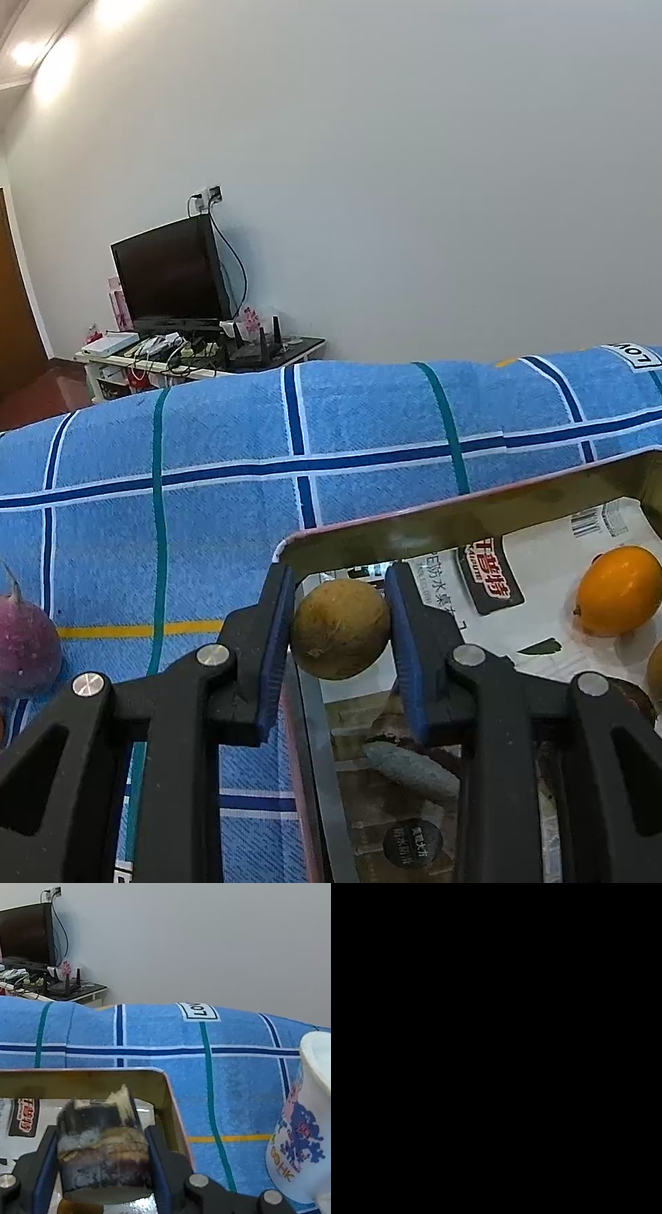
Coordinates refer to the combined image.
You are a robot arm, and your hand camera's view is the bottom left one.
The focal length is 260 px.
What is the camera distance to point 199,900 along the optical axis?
3.285 feet

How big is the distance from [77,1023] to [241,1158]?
0.607 ft

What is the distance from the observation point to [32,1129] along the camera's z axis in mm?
170

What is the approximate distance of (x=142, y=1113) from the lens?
0.201m

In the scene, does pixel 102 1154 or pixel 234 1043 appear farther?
pixel 234 1043

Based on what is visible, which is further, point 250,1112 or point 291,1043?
point 291,1043

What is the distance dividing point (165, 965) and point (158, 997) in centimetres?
17.9

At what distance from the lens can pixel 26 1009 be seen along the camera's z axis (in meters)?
0.226

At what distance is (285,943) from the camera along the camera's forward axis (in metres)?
0.886

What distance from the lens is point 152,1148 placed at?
0.095 meters

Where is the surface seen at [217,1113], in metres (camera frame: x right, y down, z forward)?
(0.046, 0.053, 0.212)

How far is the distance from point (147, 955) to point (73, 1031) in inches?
44.95

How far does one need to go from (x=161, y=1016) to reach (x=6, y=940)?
2088 mm

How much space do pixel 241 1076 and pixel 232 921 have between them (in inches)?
37.86

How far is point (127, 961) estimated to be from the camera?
4.433ft

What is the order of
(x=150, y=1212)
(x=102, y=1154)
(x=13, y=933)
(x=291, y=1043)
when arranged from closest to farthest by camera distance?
(x=102, y=1154) → (x=150, y=1212) → (x=291, y=1043) → (x=13, y=933)

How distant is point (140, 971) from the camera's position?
52.25 inches

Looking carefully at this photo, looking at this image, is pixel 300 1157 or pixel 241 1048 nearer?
pixel 300 1157

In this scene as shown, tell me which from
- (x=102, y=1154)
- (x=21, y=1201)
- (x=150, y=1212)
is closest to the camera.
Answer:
(x=21, y=1201)

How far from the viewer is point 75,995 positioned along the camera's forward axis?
52.86 inches

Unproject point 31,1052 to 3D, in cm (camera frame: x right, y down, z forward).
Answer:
(-12.0, 0.3, 20.8)

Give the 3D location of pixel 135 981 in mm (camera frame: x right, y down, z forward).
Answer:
(-154, -370, 1373)

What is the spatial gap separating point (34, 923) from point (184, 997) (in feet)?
3.689
